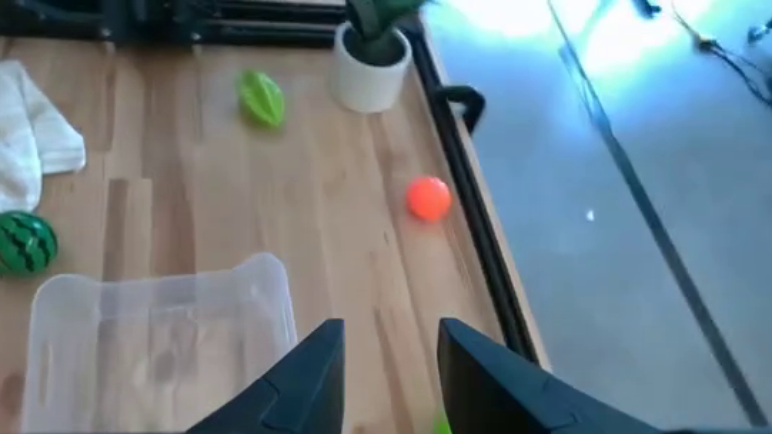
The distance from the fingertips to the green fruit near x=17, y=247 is forty-three centimetres.
